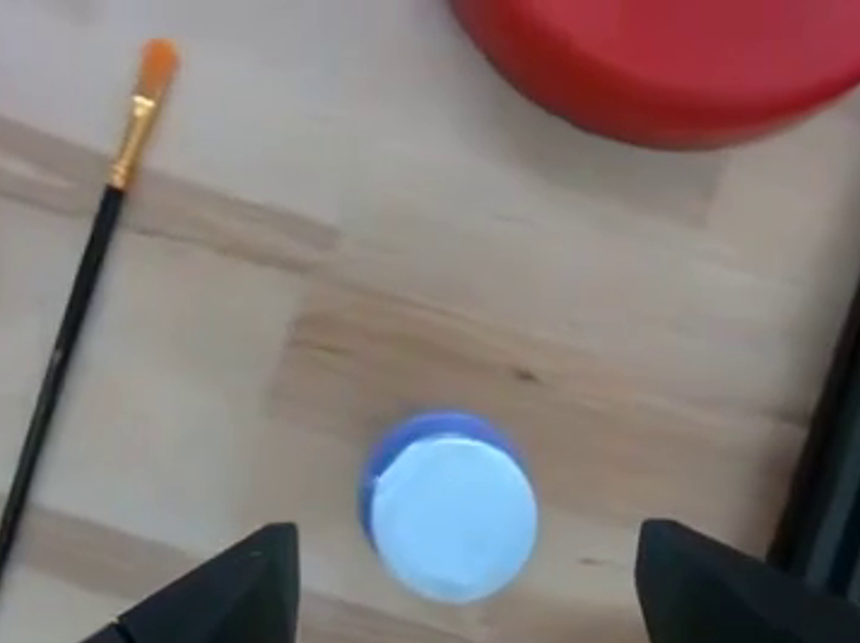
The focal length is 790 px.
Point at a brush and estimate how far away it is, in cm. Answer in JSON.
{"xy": [157, 71], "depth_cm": 21.5}
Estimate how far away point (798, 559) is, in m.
0.211
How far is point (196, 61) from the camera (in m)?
0.216
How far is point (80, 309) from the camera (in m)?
0.218
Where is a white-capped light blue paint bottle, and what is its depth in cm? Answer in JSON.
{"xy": [446, 497], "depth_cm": 12.5}
